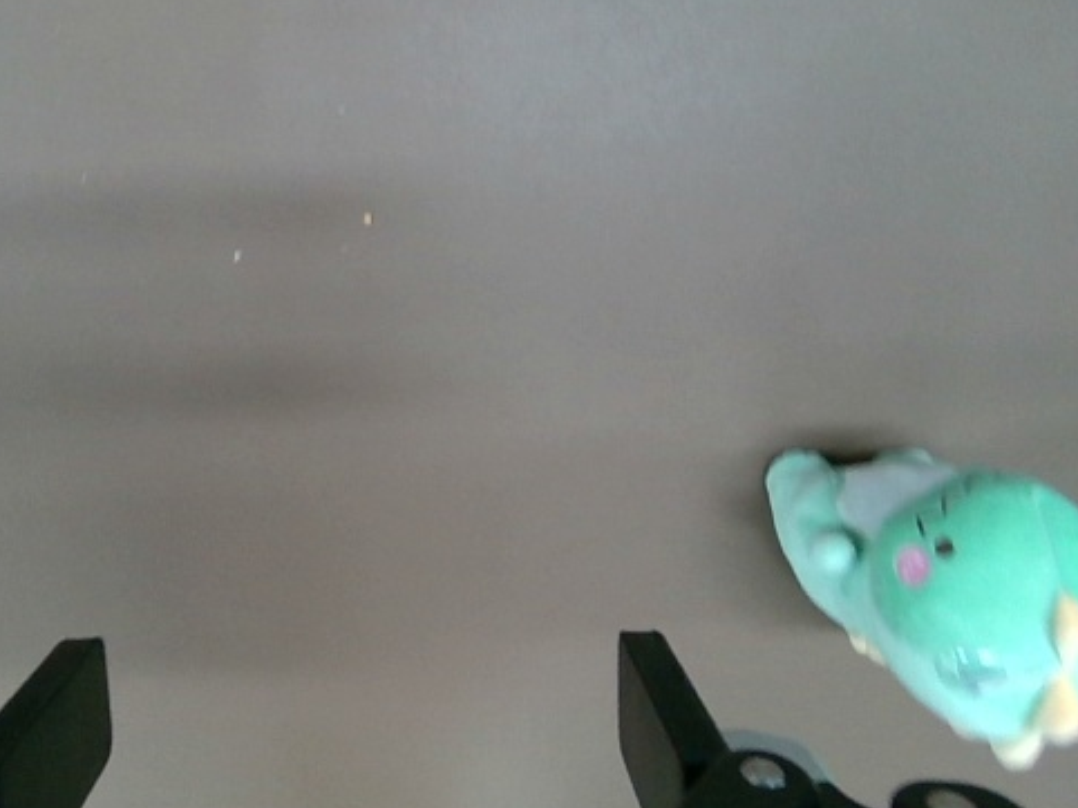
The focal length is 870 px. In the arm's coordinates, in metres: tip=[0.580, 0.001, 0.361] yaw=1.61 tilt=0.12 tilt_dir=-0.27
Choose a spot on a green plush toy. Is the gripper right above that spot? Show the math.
Green plush toy: pixel (962, 596)
Where the gripper would land: (418, 298)
Offset right in the picture ~ 0.244 m
Offset up in the picture ~ -0.106 m
Picture right, in the arm's axes = (cos(yaw), sin(yaw)) = (cos(1.61), sin(1.61)) = (-0.039, 0.999)
Picture up, in the arm's axes = (-sin(yaw), cos(yaw)) = (-0.999, -0.039)
Move = offset right * picture right + offset up * picture up = 0.244 * (-0.039, 0.999) + (-0.106) * (-0.999, -0.039) = (0.096, 0.248) m
New position = tip + move = (0.580, 0.001) + (0.096, 0.248) = (0.676, 0.249) m
Distance to move = sqrt(0.096**2 + 0.248**2) = 0.266 m
Lined up (within 0.02 m)? 0.266 >= 0.02, so no
